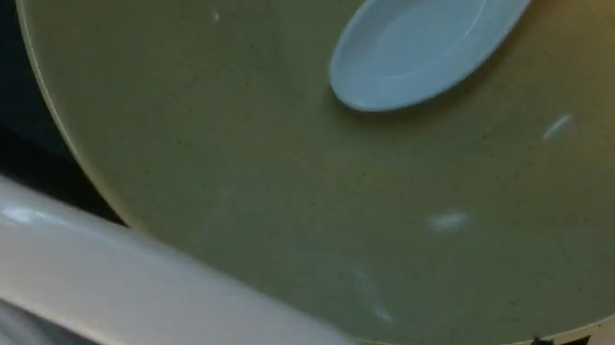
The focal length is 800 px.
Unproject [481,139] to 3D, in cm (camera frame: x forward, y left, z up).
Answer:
(27.8, -5.7, 1.1)

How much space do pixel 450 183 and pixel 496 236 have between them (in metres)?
0.030

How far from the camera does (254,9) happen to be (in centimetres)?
29.2

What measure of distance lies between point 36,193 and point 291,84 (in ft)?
0.501

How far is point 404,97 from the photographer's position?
289mm

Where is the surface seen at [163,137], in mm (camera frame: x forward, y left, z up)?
(245, 44, 11)

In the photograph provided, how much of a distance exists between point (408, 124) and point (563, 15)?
0.199 feet

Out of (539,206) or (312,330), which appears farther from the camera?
(539,206)

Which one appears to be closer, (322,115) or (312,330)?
(312,330)

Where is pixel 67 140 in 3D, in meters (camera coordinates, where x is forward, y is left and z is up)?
(0.214, 0.065, 0.009)

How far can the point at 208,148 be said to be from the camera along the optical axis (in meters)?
0.257

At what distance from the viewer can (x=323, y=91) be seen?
0.294 m

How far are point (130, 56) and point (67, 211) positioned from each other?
0.359 ft

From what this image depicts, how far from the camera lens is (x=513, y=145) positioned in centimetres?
27.1

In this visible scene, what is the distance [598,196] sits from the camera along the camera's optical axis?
241 millimetres

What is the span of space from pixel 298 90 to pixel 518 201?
87 millimetres

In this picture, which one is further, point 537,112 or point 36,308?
point 537,112

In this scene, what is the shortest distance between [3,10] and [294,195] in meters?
0.135

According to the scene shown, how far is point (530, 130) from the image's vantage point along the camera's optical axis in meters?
0.271

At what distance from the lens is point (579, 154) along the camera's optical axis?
25.6 cm

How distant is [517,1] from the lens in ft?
0.943
